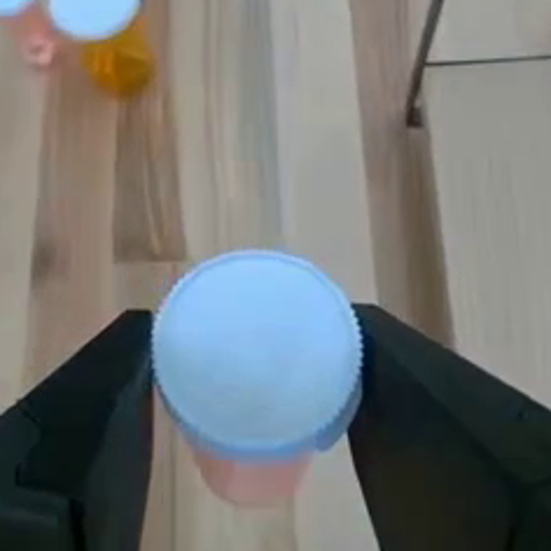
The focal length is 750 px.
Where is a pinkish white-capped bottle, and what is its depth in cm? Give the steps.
Location: (250, 370)
Opposite edges: (194, 455), (320, 270)
Size in the image = √((320 - 194)² + (455 - 270)²) = 224 px
Real size ≈ 2.7 cm
Distance from the camera = focal length × real size / size in the image = 750 × 2.7 / 224 = 9.0 cm
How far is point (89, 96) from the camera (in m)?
0.43
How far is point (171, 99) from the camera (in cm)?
42.0
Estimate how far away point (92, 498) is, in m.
0.07
